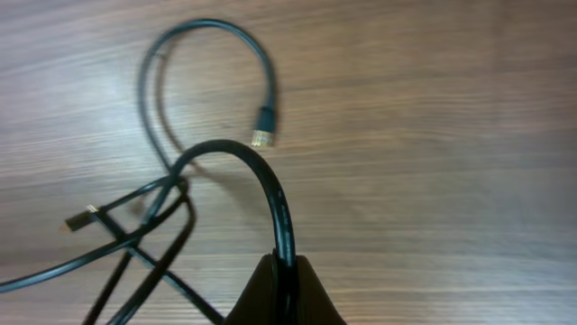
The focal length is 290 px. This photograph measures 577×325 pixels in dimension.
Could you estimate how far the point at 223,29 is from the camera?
241 millimetres

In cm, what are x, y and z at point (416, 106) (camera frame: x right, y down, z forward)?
(10.1, -4.3, 22.5)

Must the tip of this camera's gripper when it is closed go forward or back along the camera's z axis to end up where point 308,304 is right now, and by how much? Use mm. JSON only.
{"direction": "back", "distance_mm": 33}

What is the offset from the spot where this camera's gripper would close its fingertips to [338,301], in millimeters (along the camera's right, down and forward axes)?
(45, 85, 155)

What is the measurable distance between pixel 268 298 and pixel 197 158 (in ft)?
0.673

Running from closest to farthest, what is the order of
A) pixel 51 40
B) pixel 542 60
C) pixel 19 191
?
pixel 542 60
pixel 51 40
pixel 19 191

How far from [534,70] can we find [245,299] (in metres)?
0.259

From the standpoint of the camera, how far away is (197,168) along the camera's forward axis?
0.836ft

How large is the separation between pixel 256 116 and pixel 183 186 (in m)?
0.090

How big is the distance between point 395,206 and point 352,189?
1.46 inches

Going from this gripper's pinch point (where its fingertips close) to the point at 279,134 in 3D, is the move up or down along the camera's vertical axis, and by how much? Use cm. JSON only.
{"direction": "up", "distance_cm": 5.8}

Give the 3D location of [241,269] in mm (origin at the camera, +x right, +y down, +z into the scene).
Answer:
(-40, 96, 259)

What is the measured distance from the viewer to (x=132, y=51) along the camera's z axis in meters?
0.253

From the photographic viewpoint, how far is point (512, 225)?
22.4 cm

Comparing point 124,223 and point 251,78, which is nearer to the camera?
point 251,78

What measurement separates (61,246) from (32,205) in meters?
0.049

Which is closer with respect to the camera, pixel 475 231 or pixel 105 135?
pixel 475 231

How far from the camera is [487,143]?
8.70 inches

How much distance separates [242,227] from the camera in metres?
0.255

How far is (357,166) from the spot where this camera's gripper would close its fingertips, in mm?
156

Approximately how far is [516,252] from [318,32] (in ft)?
0.757

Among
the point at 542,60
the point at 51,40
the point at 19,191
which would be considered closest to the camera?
the point at 542,60

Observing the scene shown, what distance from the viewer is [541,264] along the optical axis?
22.4cm

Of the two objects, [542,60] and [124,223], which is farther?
[124,223]

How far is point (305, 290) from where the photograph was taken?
68 mm

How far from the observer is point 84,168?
0.271 meters

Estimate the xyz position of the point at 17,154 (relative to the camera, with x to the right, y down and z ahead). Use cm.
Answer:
(-25.9, -0.7, 27.9)
